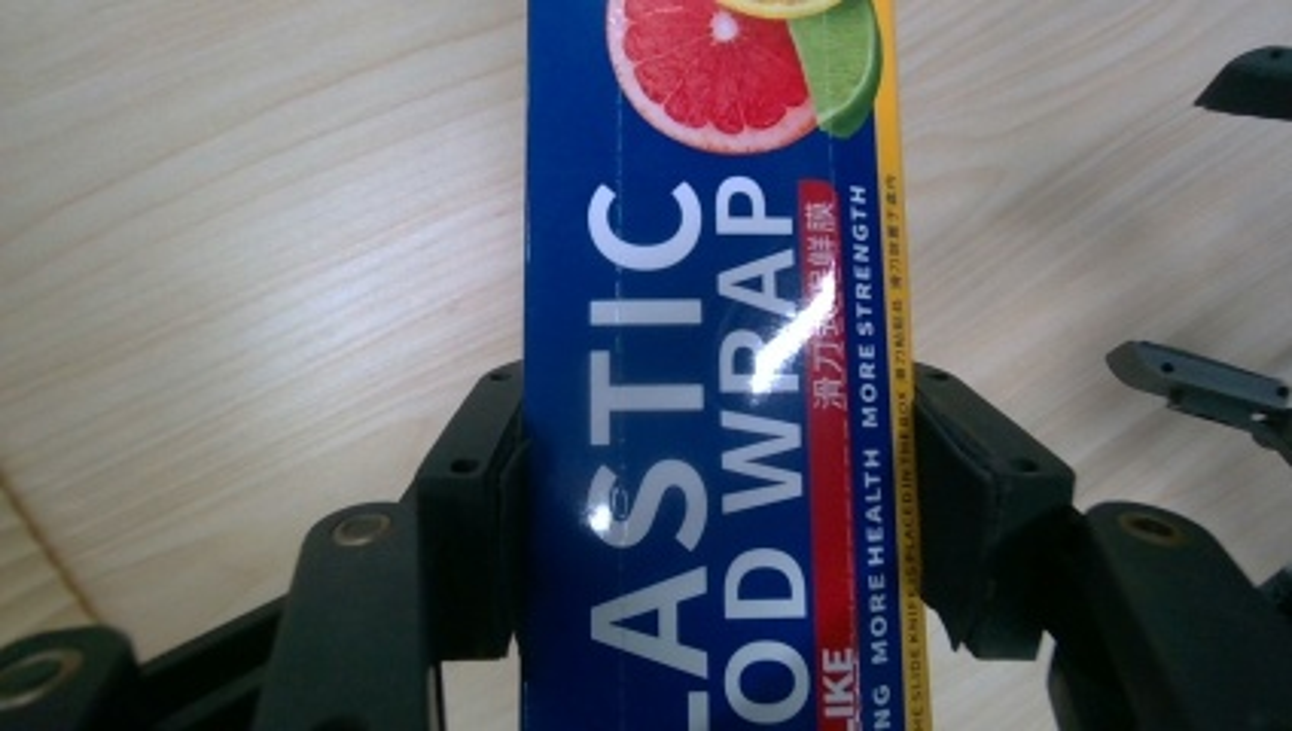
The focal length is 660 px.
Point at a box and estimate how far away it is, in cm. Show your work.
Pixel: (723, 610)
Edges: (528, 365), (909, 365)
Size in pixels = 909 - 528 = 381 px
Physical size: about 5.0 cm
Distance from the camera = focal length * physical size / size in pixels = 660 * 5.0 / 381 = 8.7 cm
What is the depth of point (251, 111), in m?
0.209
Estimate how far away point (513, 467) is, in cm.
7.9
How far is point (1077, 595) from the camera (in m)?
0.065
